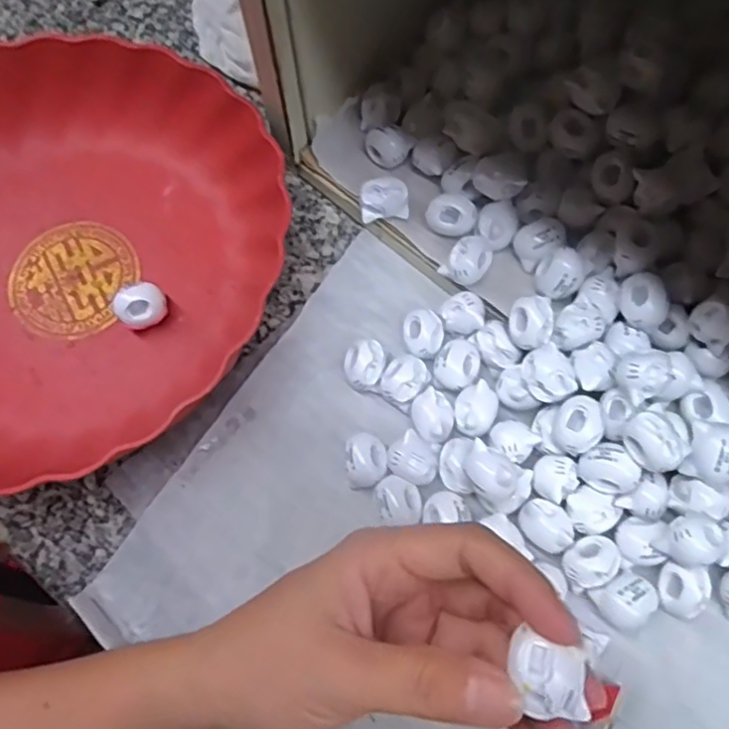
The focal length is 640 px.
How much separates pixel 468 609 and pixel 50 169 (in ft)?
1.121

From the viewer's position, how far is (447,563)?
0.192 metres

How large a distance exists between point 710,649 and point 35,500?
1.059 feet

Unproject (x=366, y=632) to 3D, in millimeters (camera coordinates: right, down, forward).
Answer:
(1, 82, 195)

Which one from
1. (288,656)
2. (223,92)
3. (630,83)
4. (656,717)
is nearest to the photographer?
(288,656)

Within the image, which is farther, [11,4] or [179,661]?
[11,4]

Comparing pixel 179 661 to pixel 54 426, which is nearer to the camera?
pixel 179 661

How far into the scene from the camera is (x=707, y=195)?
1.052ft

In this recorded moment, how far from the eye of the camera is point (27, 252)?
362 millimetres

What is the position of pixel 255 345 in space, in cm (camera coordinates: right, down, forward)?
(-5.8, -1.0, 33.8)

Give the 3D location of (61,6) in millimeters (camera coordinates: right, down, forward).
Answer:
(-210, -248, 442)

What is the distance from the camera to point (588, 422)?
0.916 feet

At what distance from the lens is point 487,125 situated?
0.328 metres

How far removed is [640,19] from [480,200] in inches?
4.98

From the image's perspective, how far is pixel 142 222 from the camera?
36.7 centimetres

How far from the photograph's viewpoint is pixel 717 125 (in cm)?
32.0

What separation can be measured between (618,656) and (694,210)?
218mm

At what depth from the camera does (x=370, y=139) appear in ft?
1.139

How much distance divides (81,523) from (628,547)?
0.256 m

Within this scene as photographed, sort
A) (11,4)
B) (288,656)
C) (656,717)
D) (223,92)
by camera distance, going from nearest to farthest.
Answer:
1. (288,656)
2. (656,717)
3. (223,92)
4. (11,4)

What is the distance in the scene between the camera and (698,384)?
289 millimetres

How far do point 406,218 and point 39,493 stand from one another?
0.233m

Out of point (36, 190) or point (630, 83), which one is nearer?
point (630, 83)
